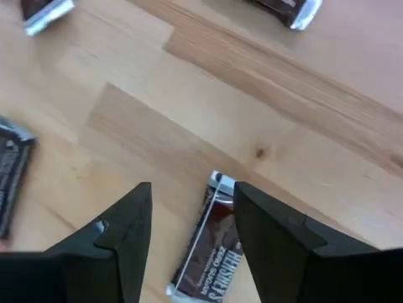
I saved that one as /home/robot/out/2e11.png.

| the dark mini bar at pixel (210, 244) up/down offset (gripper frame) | Down by 46 mm. |
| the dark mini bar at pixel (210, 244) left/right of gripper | Right. |
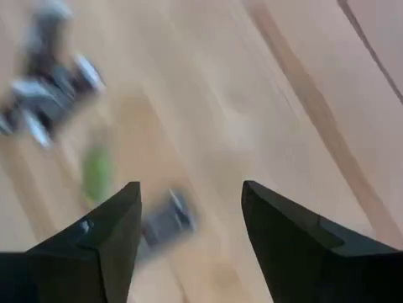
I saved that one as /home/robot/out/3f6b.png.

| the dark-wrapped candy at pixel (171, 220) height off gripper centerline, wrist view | Down by 59 mm. |
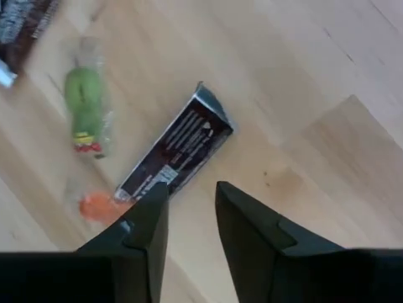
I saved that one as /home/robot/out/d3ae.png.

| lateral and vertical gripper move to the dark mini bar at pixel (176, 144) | Left by 8 mm, then up by 6 mm. |
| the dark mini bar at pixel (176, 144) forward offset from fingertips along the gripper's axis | 42 mm. |
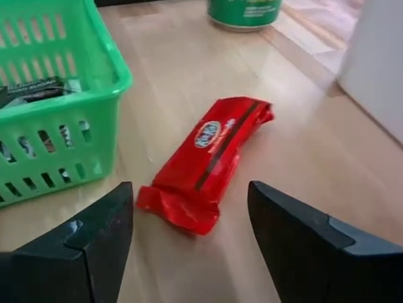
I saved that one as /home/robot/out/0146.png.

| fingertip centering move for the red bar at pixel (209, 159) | Right by 6 mm, then up by 9 mm. |
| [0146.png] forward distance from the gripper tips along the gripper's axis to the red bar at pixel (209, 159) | 18 mm. |
